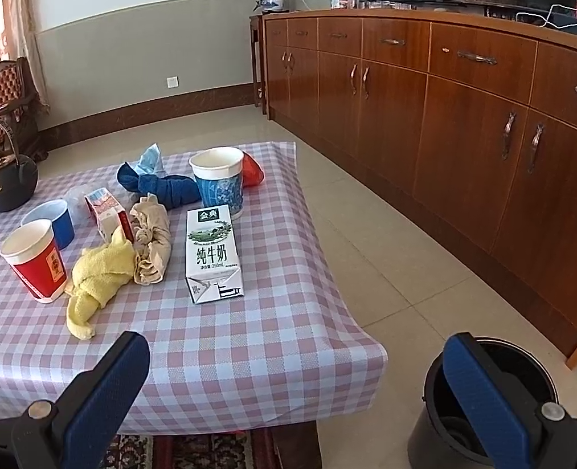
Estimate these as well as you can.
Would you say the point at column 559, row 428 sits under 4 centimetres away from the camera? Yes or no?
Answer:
no
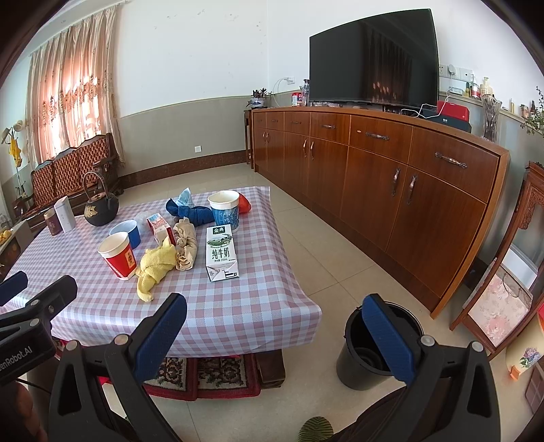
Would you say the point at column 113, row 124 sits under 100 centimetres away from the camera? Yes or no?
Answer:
no
